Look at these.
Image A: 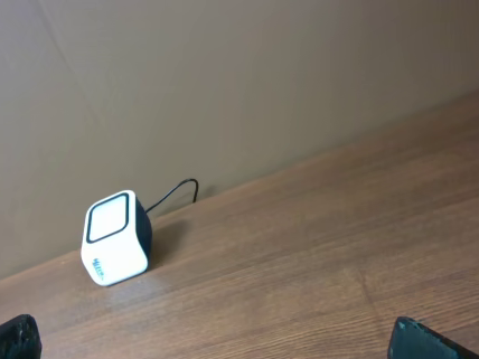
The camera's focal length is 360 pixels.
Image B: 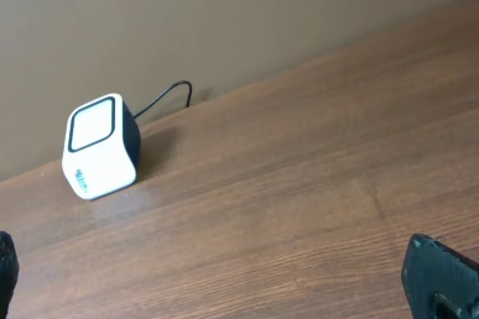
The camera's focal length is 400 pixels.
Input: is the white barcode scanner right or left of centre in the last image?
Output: left
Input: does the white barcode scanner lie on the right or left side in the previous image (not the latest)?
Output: left
